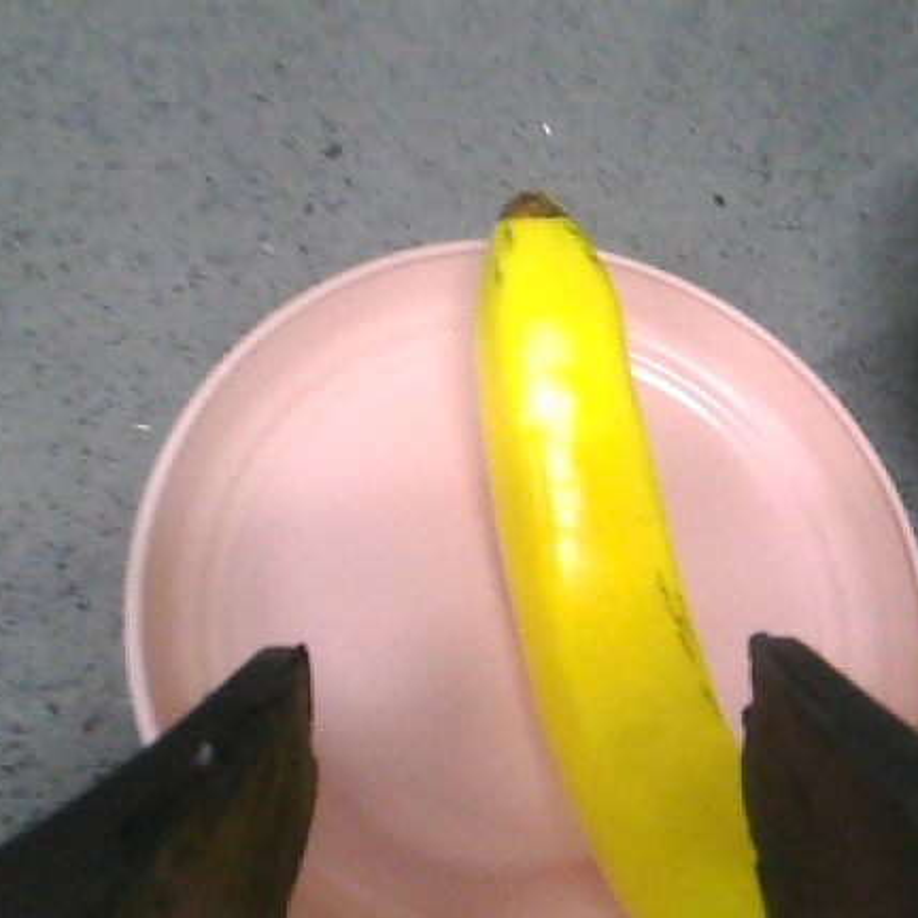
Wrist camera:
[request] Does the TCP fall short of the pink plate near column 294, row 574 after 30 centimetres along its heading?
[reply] no
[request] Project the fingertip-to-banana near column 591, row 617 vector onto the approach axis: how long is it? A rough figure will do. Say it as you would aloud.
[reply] nine centimetres
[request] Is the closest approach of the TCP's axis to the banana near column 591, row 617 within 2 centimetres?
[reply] no
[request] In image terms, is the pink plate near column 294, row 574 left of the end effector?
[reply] yes
